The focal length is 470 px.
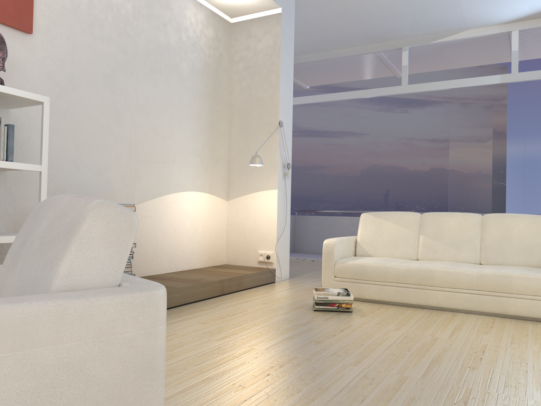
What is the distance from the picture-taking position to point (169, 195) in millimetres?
4904

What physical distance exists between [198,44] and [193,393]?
4186 millimetres

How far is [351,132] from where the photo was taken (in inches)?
488

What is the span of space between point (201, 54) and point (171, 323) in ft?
10.6

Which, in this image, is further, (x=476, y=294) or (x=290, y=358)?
(x=476, y=294)

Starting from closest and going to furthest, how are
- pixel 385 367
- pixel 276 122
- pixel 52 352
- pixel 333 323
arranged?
1. pixel 52 352
2. pixel 385 367
3. pixel 333 323
4. pixel 276 122

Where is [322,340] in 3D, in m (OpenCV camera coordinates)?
(0.33, 0.88, 3.02)

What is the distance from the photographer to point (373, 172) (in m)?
12.5

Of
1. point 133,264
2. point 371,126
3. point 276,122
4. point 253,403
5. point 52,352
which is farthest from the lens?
point 371,126

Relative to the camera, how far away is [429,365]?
2.55m

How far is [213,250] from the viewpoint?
5582mm

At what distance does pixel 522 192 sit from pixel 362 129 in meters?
6.26

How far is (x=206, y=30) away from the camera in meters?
5.43

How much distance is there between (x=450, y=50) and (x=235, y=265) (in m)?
4.98

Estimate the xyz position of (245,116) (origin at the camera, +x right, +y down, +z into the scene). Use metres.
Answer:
(-0.31, -1.06, 5.74)

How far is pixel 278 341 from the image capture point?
2971 mm

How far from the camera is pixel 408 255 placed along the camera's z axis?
15.5 ft

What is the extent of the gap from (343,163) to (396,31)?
5497mm

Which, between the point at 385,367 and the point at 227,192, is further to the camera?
the point at 227,192

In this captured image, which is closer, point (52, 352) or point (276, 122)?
point (52, 352)

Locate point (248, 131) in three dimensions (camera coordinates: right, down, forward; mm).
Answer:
(-274, -872, 5708)

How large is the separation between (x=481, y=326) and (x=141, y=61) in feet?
12.4

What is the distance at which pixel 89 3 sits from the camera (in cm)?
399
